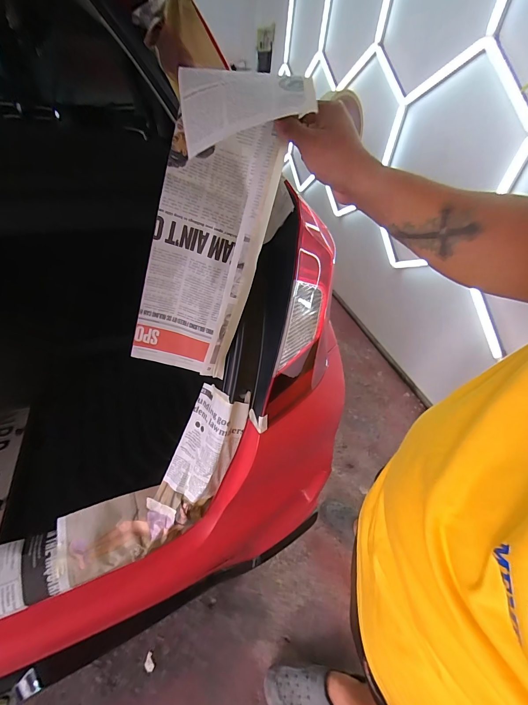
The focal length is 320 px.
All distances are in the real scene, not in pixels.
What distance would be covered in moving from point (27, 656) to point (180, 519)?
324 mm

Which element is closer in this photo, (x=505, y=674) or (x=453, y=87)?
(x=505, y=674)

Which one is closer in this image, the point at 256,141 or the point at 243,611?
the point at 256,141

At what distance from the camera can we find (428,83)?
1.511m

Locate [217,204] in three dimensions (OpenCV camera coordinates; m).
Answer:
(-0.061, -0.196, 0.424)

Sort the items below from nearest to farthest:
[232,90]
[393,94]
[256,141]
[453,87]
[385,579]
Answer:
[232,90]
[385,579]
[256,141]
[453,87]
[393,94]

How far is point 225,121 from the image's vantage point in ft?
1.050

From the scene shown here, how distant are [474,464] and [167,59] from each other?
680 mm

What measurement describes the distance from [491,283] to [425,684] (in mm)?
421

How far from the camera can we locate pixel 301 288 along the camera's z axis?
1.716 feet

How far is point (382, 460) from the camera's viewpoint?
56.65 inches

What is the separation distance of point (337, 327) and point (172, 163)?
2.012m

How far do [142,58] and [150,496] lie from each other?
2.361 ft

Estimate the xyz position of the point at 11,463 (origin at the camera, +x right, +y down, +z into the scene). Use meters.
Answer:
(-0.623, 0.273, 0.792)

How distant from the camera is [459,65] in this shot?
4.582ft

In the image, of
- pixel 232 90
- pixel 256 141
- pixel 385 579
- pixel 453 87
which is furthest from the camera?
pixel 453 87

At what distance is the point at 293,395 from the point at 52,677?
668 mm

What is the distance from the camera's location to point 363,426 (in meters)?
1.590

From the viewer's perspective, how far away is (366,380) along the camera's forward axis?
1832mm

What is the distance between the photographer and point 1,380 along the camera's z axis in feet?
3.013

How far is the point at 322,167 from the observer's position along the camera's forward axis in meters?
0.369

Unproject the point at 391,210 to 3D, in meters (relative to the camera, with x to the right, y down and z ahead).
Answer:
(0.146, -0.162, 0.367)
